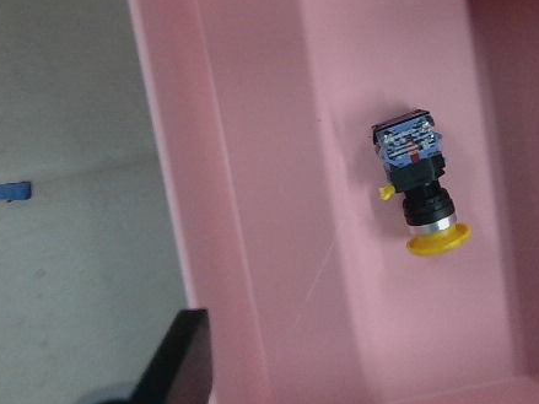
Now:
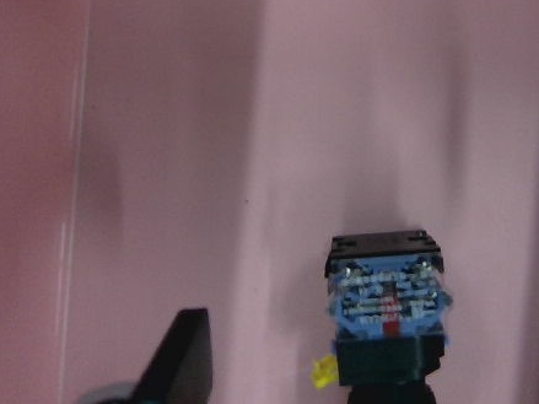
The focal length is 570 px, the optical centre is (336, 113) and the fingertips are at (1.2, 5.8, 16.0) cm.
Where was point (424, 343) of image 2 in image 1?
[433, 160]
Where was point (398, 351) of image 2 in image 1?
[421, 168]
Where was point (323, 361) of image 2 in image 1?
[384, 188]
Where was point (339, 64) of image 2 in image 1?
[350, 32]
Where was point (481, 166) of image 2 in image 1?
[442, 66]
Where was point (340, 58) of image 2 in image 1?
[350, 29]
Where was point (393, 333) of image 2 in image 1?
[416, 159]
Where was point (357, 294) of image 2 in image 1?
[393, 145]
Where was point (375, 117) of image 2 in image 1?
[377, 56]
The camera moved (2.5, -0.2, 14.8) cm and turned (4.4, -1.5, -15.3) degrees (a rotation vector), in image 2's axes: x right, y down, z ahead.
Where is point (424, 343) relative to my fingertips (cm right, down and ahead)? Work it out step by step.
In image 1: (433, 160)
Lens distortion: small
With the camera's turn undone = (433, 160) rotated by (-4.4, 1.5, 15.3) degrees = (427, 231)
Shift in y = 231 - 343 = -112 px
Pixels from centre = 231 - 113 = 118 px
Depth = (focal length · move down - pixels from centre · move ahead) / shift = (570 · (-0.2) - 118 · 14.8) / (-112) = (-114 - 1746.4) / (-112) = -1860.4 / (-112) = 16.6 cm
Right of the camera = (x - centre x) · depth / focal length = (424 - 336) · 16.6 / 570 = 2.6 cm
Down from the camera = (y - centre y) · depth / focal length = (343 - 113) · 16.6 / 570 = 6.7 cm
From the fingertips = (right, down, depth) - fingertips = (2.6, 6.7, 16.6) - (1.2, 5.8, 16.0) = (1.4, 0.9, 0.6) cm
Would the fingertips close on that exact spot? yes
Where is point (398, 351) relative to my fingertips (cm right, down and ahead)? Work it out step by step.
In image 1: (421, 168)
Lens distortion: small
With the camera's turn undone = (421, 168) rotated by (-4.4, 1.5, 15.3) degrees = (414, 235)
Shift in y = 235 - 351 = -116 px
Pixels from centre = 235 - 113 = 122 px
Depth = (focal length · move down - pixels from centre · move ahead) / shift = (570 · (-0.2) - 122 · 14.8) / (-116) = (-114 - 1805.6) / (-116) = -1919.6 / (-116) = 16.5 cm
Right of the camera = (x - centre x) · depth / focal length = (398 - 336) · 16.5 / 570 = 1.8 cm
Down from the camera = (y - centre y) · depth / focal length = (351 - 113) · 16.5 / 570 = 6.9 cm
From the fingertips = (right, down, depth) - fingertips = (1.8, 6.9, 16.5) - (1.2, 5.8, 16.0) = (0.6, 1.1, 0.5) cm
Would the fingertips close on that exact spot? maybe
